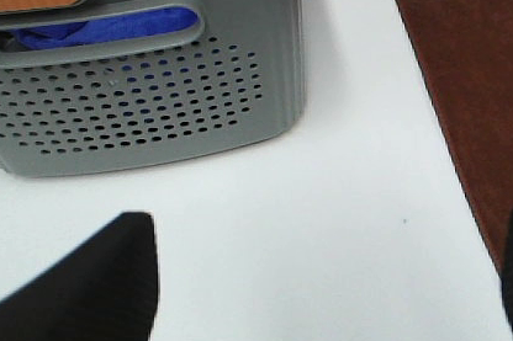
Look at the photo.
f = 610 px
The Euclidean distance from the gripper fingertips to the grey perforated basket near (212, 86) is 28 cm.
